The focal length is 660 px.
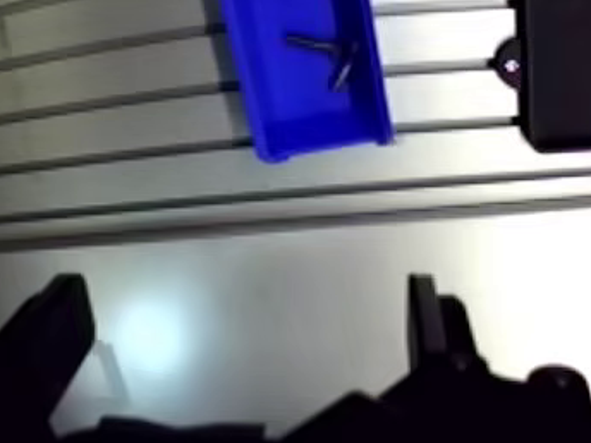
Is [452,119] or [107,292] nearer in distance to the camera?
[452,119]

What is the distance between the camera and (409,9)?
0.503 meters

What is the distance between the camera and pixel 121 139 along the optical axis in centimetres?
57.2

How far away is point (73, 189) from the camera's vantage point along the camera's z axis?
59.7 centimetres

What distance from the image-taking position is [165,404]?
0.679m

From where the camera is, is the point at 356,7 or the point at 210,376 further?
the point at 210,376

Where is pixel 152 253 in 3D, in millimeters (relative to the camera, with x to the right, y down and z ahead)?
(-134, 30, 604)

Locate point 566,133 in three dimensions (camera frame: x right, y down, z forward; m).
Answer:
(0.227, -0.075, 0.518)

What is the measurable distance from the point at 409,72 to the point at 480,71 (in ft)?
0.190

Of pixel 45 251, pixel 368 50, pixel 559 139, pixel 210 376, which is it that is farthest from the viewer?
pixel 210 376

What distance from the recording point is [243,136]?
1.836ft

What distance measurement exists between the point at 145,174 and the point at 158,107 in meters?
0.064

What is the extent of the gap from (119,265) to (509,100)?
0.384m

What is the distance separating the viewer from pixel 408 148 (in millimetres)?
546

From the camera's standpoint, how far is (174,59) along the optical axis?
21.19 inches

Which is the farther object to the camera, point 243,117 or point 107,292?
point 107,292

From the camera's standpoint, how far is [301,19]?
1.668 feet

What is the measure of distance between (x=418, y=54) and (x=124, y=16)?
24.8 centimetres

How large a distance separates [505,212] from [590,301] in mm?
129

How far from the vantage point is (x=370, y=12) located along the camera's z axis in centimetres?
43.6

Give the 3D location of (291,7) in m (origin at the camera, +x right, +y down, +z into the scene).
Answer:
(-0.005, -0.170, 0.505)

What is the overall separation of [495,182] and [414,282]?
42.2cm

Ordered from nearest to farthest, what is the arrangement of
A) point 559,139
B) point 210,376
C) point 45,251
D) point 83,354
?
point 83,354
point 559,139
point 45,251
point 210,376
